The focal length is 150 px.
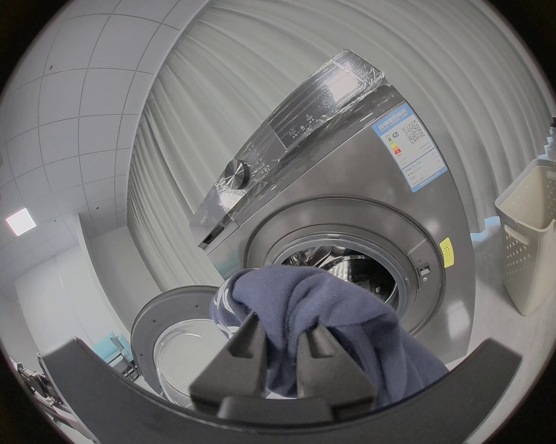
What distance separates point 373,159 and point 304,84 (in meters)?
0.160

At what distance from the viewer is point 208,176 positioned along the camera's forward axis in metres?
1.024

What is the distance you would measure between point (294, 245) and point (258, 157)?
0.583 ft

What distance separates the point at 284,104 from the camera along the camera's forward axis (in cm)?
20.9

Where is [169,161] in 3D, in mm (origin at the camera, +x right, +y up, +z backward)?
(-1065, 585, -1207)

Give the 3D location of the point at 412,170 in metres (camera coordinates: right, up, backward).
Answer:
(0.185, 0.071, -0.159)

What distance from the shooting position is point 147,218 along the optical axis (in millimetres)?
1905

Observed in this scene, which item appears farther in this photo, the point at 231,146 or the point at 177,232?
the point at 177,232

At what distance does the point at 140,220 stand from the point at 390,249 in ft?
11.028

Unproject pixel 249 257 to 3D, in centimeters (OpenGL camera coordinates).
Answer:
(-7.4, -9.0, -36.7)

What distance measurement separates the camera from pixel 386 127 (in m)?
0.157

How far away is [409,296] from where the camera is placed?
0.689 ft

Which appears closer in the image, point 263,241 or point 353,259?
point 263,241

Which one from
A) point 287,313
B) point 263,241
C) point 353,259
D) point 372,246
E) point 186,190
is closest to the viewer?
point 287,313

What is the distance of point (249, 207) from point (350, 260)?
0.457 m

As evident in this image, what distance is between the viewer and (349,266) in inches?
21.85

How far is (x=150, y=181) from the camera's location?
5.032 feet

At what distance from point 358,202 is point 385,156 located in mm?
78

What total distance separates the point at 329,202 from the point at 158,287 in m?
4.275

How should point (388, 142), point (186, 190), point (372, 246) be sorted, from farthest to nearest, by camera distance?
1. point (186, 190)
2. point (372, 246)
3. point (388, 142)

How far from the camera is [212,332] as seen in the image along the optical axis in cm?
29.7

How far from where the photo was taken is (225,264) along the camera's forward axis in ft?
1.366
